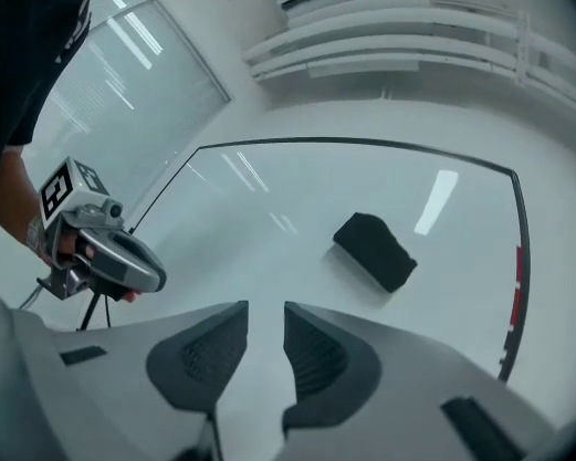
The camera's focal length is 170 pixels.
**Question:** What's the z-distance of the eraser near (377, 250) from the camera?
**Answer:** 0.213 m

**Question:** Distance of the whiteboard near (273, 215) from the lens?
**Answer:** 0.359 m

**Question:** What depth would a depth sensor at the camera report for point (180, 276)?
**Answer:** 0.370 m

